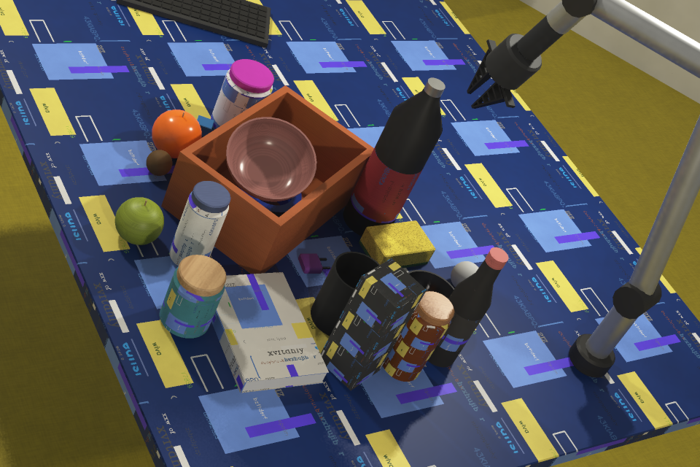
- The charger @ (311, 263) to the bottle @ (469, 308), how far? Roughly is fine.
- Just about 0.3 m.
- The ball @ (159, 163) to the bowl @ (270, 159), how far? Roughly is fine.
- Just about 0.2 m.
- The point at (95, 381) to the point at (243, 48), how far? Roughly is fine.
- Just about 0.8 m.
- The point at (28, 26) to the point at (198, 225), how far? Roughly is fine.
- Just about 0.6 m.
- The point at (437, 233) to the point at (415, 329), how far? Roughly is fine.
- Just about 0.4 m.
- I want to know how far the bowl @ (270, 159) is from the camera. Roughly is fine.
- Roughly 1.9 m from the viewpoint.
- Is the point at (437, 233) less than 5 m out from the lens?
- yes
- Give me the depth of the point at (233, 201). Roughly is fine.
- It's about 1.8 m away.
